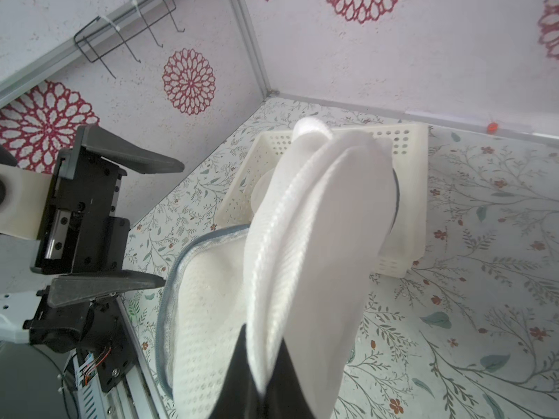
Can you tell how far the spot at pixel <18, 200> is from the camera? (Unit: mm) ~146mm.
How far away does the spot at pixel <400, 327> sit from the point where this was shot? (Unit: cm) ~34.3cm.
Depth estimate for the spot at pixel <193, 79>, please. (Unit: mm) ~690mm.
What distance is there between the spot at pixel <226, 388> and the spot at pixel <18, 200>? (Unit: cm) ~19.2cm.
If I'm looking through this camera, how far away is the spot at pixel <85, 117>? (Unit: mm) ~536mm.
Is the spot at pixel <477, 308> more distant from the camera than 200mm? Yes.
